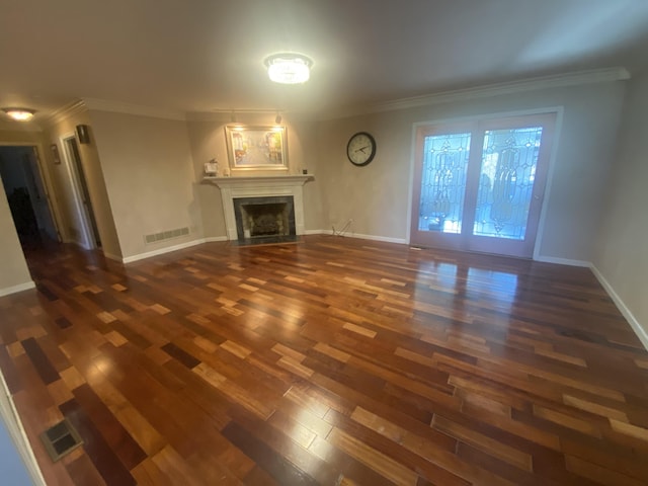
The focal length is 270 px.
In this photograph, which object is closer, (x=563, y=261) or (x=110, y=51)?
(x=110, y=51)

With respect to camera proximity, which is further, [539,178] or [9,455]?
[539,178]

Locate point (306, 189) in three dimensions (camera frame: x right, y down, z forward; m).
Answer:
(-0.37, -1.11, 5.55)

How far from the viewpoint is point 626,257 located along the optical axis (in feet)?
8.55

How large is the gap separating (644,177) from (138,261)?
6341mm

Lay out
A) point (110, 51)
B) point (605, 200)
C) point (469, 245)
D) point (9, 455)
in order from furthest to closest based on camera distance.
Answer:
point (469, 245) > point (605, 200) > point (110, 51) > point (9, 455)

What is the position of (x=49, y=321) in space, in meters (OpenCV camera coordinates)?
(-2.68, 0.77, 2.60)

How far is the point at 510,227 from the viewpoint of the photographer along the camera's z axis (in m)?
3.94

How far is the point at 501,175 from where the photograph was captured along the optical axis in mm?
3863

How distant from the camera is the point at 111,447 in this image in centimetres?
139

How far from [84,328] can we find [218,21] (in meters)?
2.84

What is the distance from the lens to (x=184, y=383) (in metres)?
1.79

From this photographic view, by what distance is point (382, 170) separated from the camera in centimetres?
483

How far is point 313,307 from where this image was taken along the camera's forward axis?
8.92 feet

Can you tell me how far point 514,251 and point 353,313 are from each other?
2951mm

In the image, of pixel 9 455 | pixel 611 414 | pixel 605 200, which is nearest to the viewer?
pixel 9 455

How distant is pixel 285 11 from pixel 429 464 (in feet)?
9.27

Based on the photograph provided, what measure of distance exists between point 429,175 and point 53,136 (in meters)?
6.79

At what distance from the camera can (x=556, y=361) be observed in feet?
6.28

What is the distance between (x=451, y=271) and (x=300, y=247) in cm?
250

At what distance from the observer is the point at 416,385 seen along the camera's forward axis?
173 cm

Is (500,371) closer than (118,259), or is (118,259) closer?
(500,371)

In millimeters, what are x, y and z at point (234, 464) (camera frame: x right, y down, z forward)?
(-436, 1077, 1298)
